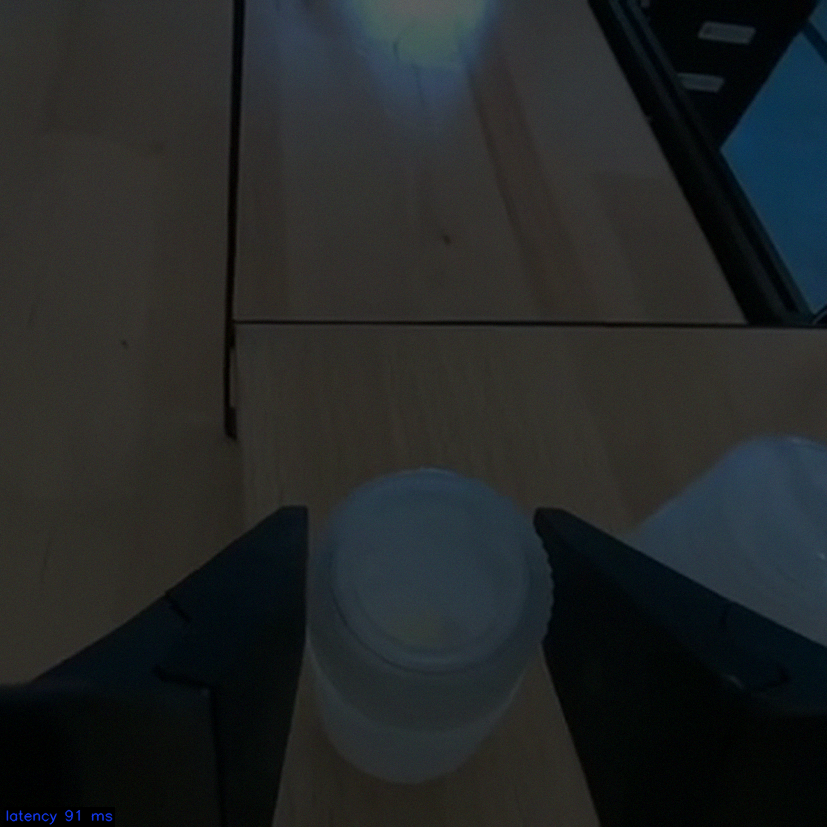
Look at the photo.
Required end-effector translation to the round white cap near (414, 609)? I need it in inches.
Left: 0.1 in, then down: 0.1 in, then back: 0.5 in.
